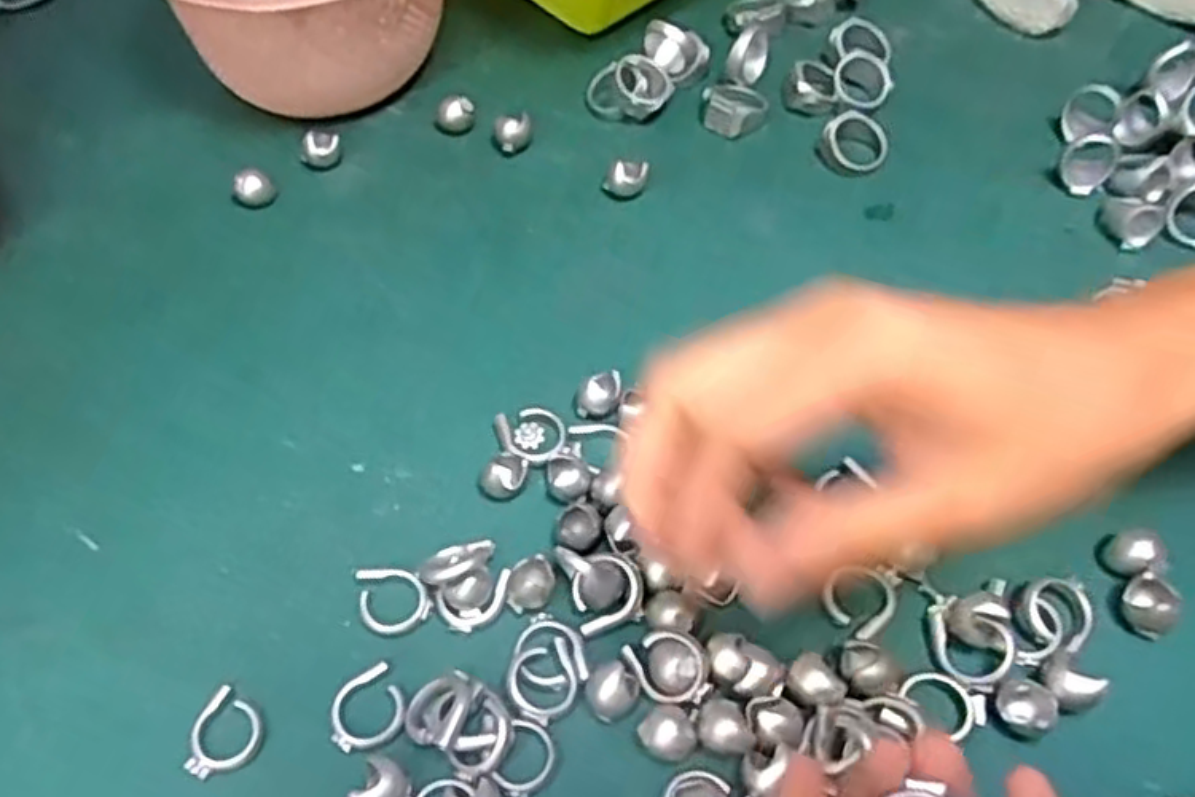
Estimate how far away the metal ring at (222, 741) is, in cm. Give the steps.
Endpoints: (251, 702), (194, 778)
True size ≈ 3.0 cm
Size in the image = √((251 - 194)² + (778 - 702)²) = 95 px
Focal length ≈ 1020 px
Depth = focal length × true size / size in the image = 1020 × 3.0 / 95 = 32.2 cm
